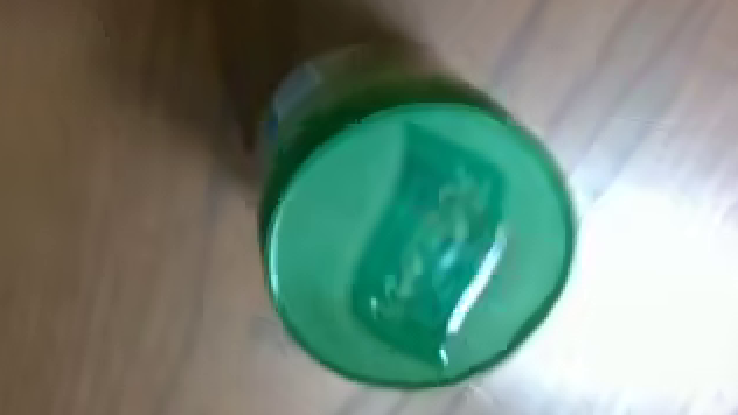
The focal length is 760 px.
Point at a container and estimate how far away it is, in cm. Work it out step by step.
Location: (414, 215)
Endpoints: (260, 217), (573, 217)
Size in the image = 573 - 260 = 313 px
Physical size ≈ 6.3 cm
Depth = focal length * physical size / size in the image = 760 * 6.3 / 313 = 15.3 cm
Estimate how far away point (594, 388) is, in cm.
26.7
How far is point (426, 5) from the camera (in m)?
0.21
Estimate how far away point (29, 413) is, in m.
0.26
